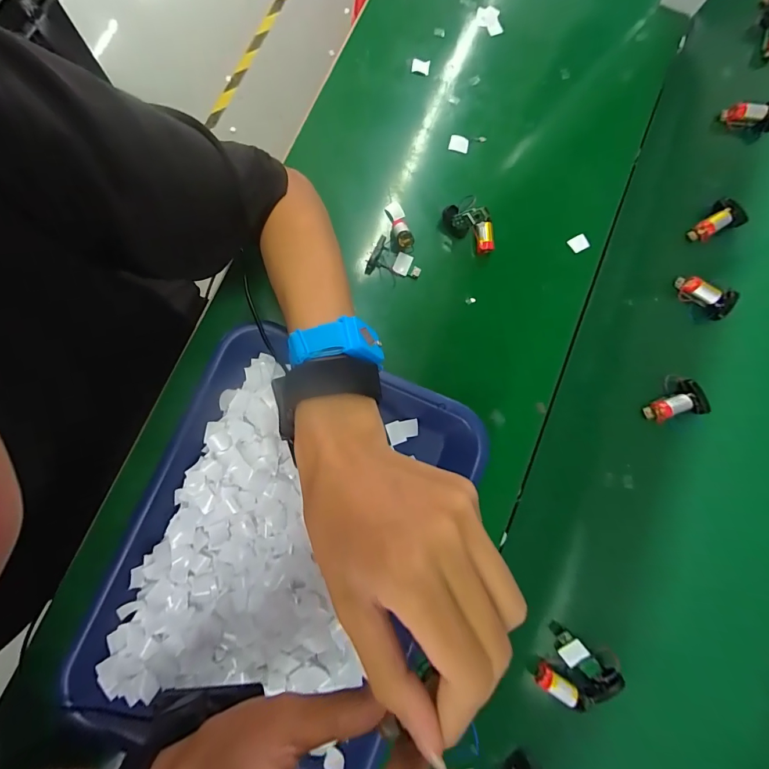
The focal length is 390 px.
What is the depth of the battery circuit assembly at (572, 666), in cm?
32.9
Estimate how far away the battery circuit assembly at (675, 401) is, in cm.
37.0
